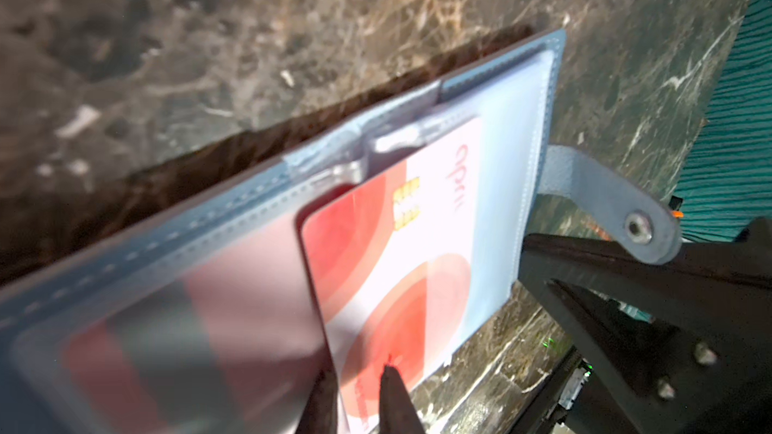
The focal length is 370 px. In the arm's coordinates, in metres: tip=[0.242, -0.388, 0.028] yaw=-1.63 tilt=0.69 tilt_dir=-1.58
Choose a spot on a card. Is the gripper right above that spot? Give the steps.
Card: at (389, 243)
Spot straight below the gripper: (344, 381)
Error right in the image: about 0.013 m
Error up in the image: about 0.036 m
Image right, in the arm's axes = (cos(yaw), sin(yaw)) = (cos(-1.63), sin(-1.63)) = (-0.059, -0.998)
Image up, in the arm's axes = (-sin(yaw), cos(yaw)) = (0.998, -0.059)
Move = error right * image right + error up * image up = 0.013 * (-0.059, -0.998) + 0.036 * (0.998, -0.059) = (0.035, -0.015) m
New position = tip + move = (0.242, -0.388) + (0.035, -0.015) = (0.277, -0.403) m
Distance to move = sqrt(0.035^2 + (-0.015)^2) = 0.038 m
Lined up (within 0.02 m)? 0.038 >= 0.02, so no
